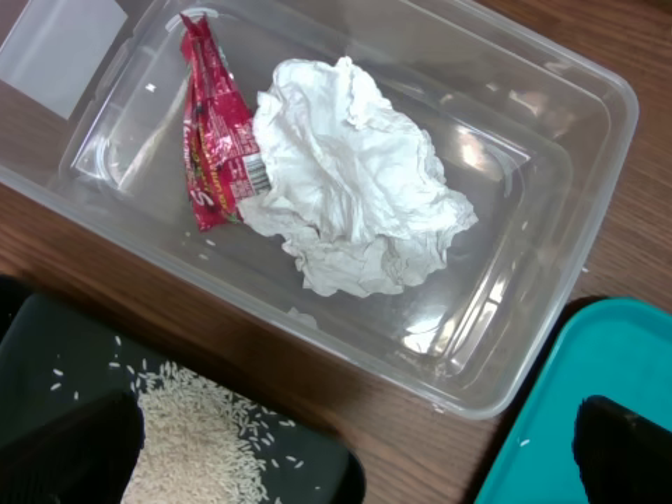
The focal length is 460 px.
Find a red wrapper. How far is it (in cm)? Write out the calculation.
Position in the image: (223, 160)
Edges: (183, 125), (247, 109)
Apparent size = sqrt((247 - 183)**2 + (125 - 109)**2) = 66 px
True size ~ 4.3 cm
Distance from the camera = focal length * true size / apparent size = 460 * 4.3 / 66 = 30.0 cm
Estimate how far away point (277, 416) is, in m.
0.305
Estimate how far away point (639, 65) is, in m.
0.341
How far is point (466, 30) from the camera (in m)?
0.242
